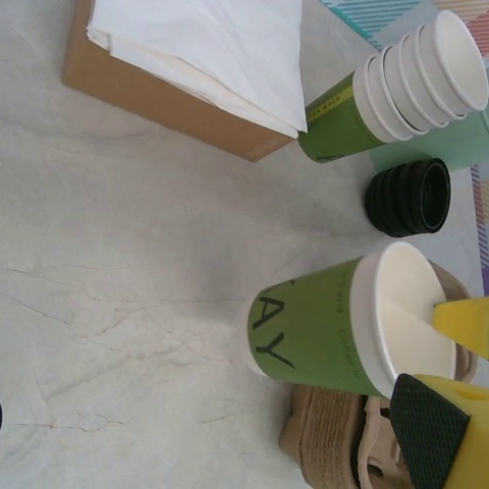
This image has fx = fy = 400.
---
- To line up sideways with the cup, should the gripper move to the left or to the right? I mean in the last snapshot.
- right
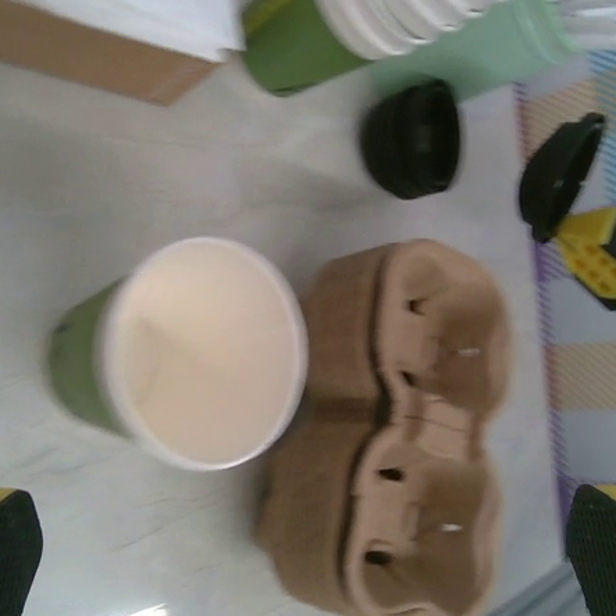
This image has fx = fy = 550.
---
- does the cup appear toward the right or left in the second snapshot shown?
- left
